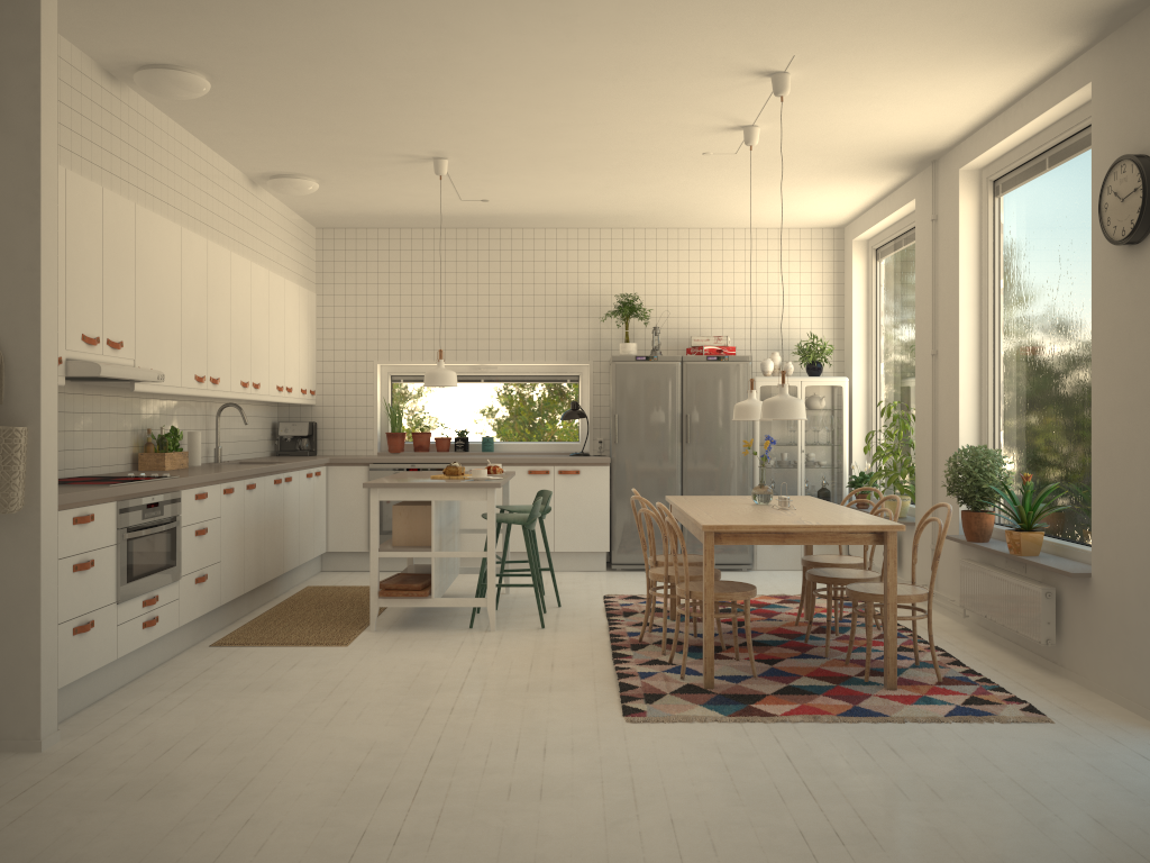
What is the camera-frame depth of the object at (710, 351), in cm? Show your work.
Edge pixels: (686, 350), (736, 350)
Actual size across the view ≈ 42.2 cm
Apparent size = 736 − 686 = 50 px
Focal length ≈ 1000 px
Depth = focal length × actual size / apparent size = 1000 × 42.2 / 50 = 844.0 cm
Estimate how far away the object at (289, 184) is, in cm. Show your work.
Edge pixels: (265, 183), (319, 187)
Actual size across the view ≈ 37.6 cm
Apparent size = √((319 − 265)² + (187 − 183)²) = 54 px
Depth = focal length × actual size / apparent size = 1000 × 37.6 / 54 = 696.3 cm
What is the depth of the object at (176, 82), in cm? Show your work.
Edge pixels: (134, 72), (209, 92)
Actual size across the view ≈ 37.4 cm
Apparent size = √((209 − 134)² + (92 − 72)²) = 78 px
Depth = focal length × actual size / apparent size = 1000 × 37.4 / 78 = 479.5 cm
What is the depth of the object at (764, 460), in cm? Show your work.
Edge pixels: (765, 435), (765, 504)
Actual size across the view ≈ 38.1 cm
Apparent size = 504 − 435 = 69 px
Depth = focal length × actual size / apparent size = 1000 × 38.1 / 69 = 552.2 cm
